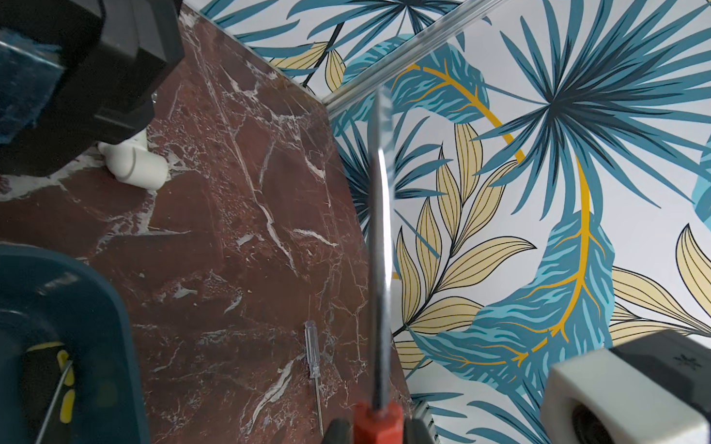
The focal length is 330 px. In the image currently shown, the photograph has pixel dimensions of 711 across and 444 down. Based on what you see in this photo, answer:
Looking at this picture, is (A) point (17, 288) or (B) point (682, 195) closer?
(A) point (17, 288)

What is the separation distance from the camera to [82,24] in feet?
0.577

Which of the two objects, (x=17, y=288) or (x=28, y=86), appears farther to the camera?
(x=17, y=288)

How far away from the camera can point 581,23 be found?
2.082 feet

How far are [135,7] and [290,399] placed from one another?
1.253ft

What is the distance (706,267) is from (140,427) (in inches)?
31.15

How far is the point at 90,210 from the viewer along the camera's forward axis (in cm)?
29.8

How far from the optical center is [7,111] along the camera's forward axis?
0.621ft

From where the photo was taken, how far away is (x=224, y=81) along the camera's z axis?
527 millimetres

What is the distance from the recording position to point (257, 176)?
0.510 m

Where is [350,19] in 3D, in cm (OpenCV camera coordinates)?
(-0.6, -37.4, 68.0)

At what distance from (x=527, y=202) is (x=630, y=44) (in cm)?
31.5

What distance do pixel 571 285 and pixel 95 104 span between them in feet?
2.360

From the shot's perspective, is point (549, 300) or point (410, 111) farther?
point (410, 111)

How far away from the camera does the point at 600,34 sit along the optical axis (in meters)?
0.616

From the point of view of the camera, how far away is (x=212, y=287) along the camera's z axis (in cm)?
36.9

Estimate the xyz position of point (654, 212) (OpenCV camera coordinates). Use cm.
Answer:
(53.3, -1.6, 54.9)

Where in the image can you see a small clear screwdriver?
(312,346)
